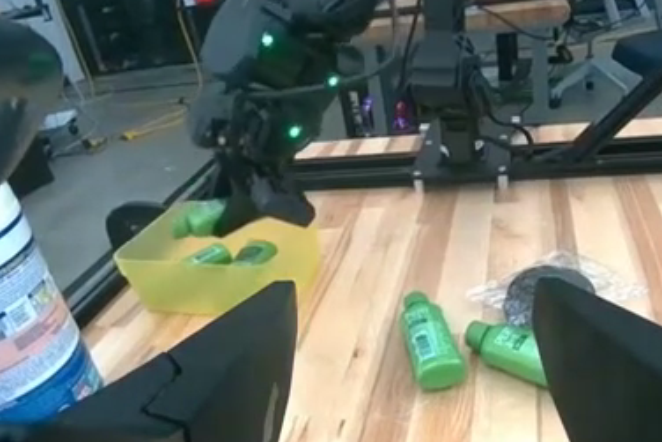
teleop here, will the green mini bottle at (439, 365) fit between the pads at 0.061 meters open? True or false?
true
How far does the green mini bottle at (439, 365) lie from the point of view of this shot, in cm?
42.6 centimeters
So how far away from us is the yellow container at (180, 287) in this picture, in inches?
22.3 inches
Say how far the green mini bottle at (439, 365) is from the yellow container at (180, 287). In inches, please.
11.0 inches
